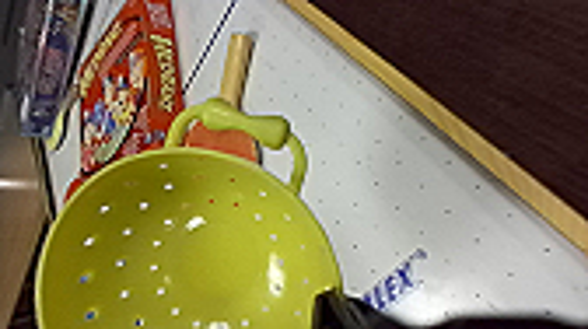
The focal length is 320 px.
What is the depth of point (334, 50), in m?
0.301
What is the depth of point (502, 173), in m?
0.193
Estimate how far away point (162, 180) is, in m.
0.147
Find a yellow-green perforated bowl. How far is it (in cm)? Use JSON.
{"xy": [187, 246], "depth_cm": 16.4}
